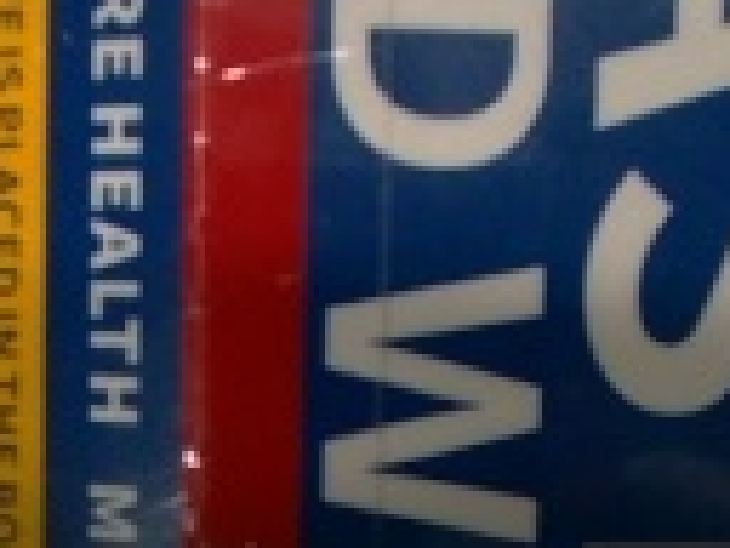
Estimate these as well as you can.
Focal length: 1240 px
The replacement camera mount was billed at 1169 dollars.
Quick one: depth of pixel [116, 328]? ~2.0 inches.
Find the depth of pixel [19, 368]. ~2.0 inches.
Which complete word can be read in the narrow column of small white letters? HEALTH
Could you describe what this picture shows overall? It is a close-up of printed packaging turned on its side, so the lettering runs vertically. Large pale letters sit on a dark blue background, with a red band, a narrower blue strip with white text and a yellow edge to the left. The image is somewhat blurry, with a few bright glints on the shiny surface.
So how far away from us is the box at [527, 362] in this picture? ~2.0 inches.
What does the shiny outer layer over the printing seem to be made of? Clear plastic film, it seems
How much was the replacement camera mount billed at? 1169 dollars
